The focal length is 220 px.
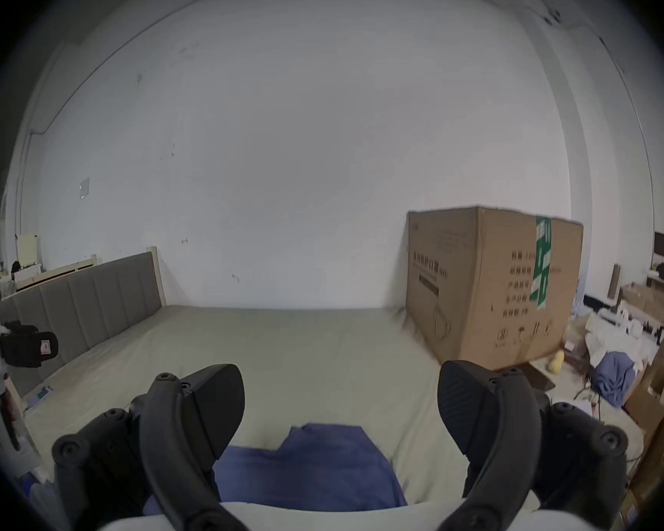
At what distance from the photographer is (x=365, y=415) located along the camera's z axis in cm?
44.0

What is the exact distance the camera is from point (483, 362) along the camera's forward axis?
0.51 m

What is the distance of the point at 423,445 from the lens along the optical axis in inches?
12.92

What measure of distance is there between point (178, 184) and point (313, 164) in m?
0.81

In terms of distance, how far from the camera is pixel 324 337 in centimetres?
83.4

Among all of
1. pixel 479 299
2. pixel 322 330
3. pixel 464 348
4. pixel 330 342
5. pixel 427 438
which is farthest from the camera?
pixel 322 330

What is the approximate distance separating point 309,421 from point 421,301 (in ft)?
2.13

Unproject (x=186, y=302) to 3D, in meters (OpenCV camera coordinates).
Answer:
(-0.919, 0.229, 1.167)

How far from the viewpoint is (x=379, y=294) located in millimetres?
1123

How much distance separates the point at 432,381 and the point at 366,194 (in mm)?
856

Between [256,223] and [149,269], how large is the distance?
767 millimetres

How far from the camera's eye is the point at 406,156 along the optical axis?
974 mm

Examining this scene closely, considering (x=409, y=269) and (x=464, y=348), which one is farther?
(x=409, y=269)

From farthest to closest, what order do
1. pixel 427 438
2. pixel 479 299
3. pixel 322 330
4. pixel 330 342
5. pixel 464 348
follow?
pixel 322 330 → pixel 330 342 → pixel 464 348 → pixel 479 299 → pixel 427 438

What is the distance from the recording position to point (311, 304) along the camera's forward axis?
114.0 centimetres

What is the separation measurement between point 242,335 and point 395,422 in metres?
0.68

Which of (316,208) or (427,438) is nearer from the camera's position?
(427,438)

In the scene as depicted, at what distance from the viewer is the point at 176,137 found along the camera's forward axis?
3.170ft

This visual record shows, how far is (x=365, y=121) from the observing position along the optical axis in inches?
37.19

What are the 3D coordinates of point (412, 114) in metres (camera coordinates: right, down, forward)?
(0.415, -0.793, 0.918)

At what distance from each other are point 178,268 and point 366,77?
1536mm

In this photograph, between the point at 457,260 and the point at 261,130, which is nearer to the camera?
the point at 457,260

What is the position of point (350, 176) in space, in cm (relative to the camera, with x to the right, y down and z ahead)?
(9.1, -43.9, 101.2)
